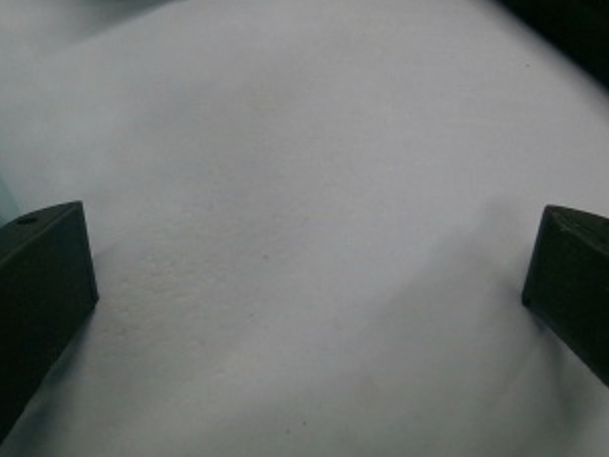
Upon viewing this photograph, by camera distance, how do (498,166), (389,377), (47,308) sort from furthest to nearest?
1. (498,166)
2. (389,377)
3. (47,308)

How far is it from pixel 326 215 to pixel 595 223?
52 millimetres

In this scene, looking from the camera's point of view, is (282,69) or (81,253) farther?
(282,69)

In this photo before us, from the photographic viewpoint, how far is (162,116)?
0.113 meters

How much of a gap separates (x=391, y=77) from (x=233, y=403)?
93 mm

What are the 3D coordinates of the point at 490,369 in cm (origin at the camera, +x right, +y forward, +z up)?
(3.8, 9.3, -2.9)

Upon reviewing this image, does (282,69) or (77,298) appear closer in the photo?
(77,298)

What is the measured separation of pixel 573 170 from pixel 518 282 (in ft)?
0.118

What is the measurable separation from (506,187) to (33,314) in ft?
0.345

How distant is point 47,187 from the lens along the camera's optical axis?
103 millimetres

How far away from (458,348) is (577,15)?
4.16 inches

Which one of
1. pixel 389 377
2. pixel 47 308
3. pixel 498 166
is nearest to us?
pixel 47 308

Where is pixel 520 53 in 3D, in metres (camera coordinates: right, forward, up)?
(0.063, 0.130, 0.051)

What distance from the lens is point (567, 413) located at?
0.296ft

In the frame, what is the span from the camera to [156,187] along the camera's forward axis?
10.4 centimetres

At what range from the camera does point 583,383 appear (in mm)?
93

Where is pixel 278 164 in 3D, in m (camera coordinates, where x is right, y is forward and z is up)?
(-0.007, 0.109, 0.016)

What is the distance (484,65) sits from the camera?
0.418 feet

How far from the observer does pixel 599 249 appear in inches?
2.83

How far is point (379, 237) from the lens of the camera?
0.338 ft

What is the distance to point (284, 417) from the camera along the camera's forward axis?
3.39 inches

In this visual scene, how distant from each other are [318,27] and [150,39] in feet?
0.159
